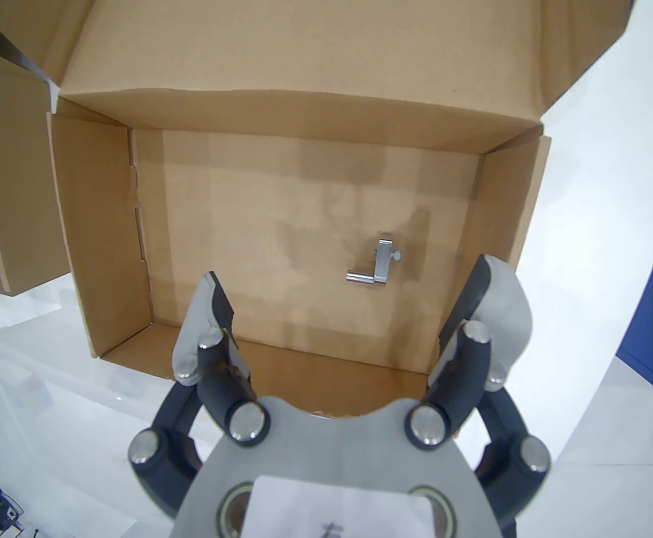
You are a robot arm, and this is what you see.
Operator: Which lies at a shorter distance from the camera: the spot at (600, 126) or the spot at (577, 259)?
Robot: spot at (600, 126)
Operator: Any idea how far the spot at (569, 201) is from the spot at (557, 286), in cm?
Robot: 7.1
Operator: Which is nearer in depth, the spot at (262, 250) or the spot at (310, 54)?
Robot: spot at (310, 54)
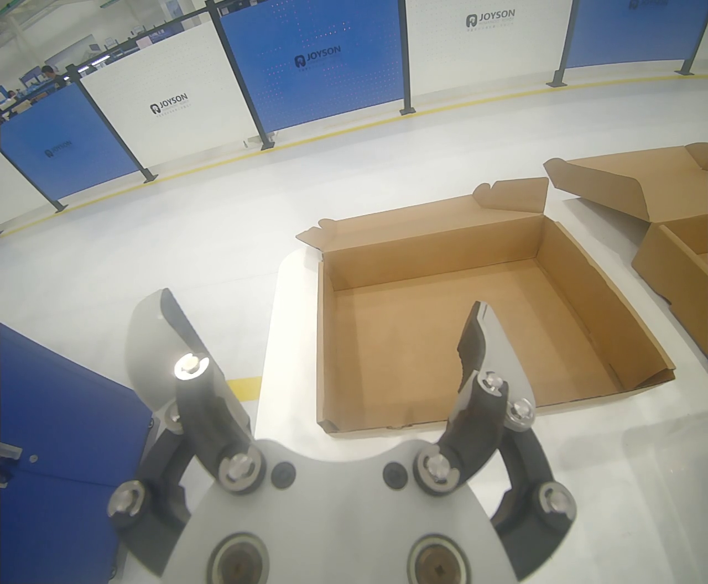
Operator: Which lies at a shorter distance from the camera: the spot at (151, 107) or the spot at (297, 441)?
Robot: spot at (297, 441)
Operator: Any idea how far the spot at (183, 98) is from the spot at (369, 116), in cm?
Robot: 191.0
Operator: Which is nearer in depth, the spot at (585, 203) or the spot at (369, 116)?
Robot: spot at (585, 203)
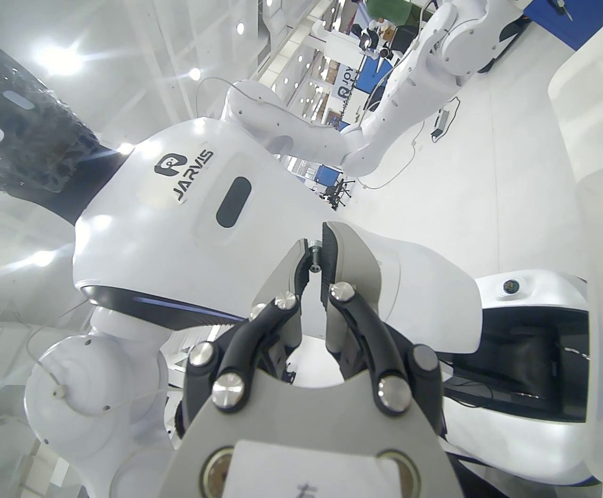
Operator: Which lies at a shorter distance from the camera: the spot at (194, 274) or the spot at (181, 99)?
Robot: spot at (194, 274)
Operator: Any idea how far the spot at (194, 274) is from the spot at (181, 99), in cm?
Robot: 476.3
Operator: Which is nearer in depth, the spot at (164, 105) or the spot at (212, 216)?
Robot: spot at (212, 216)
